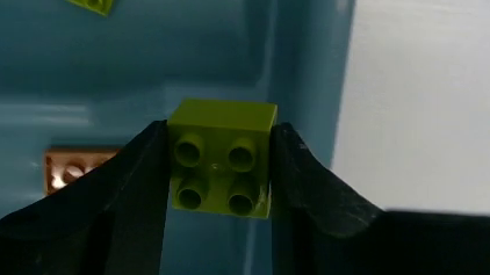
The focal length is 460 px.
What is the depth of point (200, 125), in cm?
13.5
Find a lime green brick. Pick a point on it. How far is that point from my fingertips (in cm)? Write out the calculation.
Where the fingertips would meet: pixel (215, 132), depth ~ 14.9 cm
Lime green brick: pixel (220, 138), depth ~ 13.5 cm
Forward = object depth - fingertip depth = 13.5 - 14.9 = -1.4 cm
Right of the fingertips ~ 0.2 cm
Down from the fingertips ~ 0.0 cm
Distance = sqrt(forward**2 + right**2 + down**2) = sqrt((-1.4)**2 + 0.2**2 + 0.0**2) = 1.4 cm
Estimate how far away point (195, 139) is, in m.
0.134
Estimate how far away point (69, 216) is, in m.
0.075
